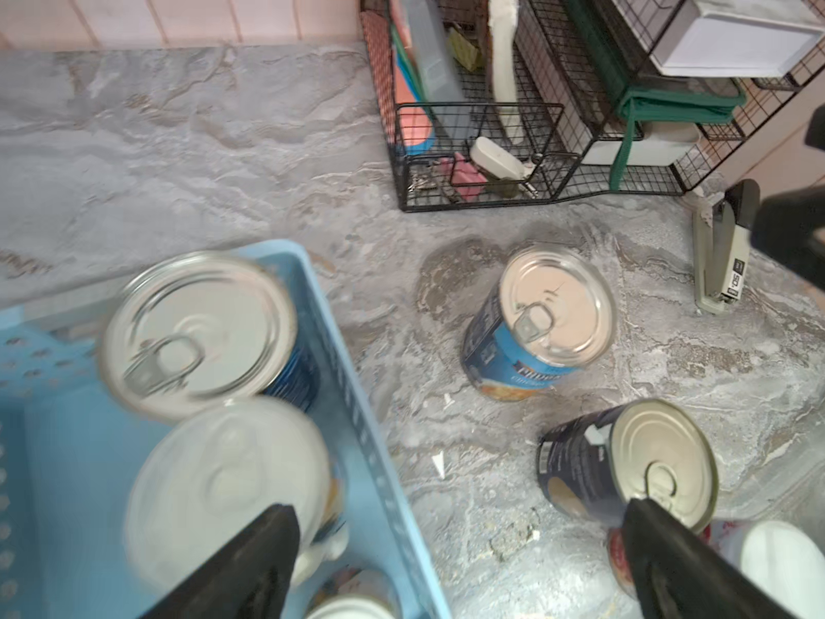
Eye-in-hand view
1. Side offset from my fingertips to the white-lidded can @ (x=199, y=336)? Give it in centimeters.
left by 13 centimeters
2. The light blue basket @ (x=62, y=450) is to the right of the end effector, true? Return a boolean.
false
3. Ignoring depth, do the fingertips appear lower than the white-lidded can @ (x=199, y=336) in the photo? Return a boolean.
true
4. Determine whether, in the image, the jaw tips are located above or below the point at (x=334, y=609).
above
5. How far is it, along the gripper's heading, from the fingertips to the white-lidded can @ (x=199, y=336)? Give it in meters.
~0.09 meters
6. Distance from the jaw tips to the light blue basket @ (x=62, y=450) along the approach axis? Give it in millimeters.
~103 millimeters
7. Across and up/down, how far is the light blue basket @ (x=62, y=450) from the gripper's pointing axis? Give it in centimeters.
left by 26 centimeters, down by 9 centimeters
